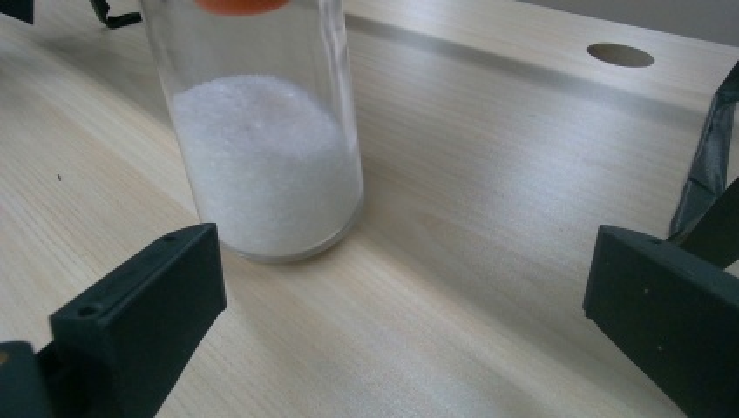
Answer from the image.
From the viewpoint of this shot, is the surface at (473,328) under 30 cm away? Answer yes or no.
yes
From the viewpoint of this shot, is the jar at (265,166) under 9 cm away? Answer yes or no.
no
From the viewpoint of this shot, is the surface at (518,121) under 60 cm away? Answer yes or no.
yes
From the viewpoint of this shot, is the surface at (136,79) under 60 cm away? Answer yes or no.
yes
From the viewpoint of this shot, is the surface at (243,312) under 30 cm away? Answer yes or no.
yes
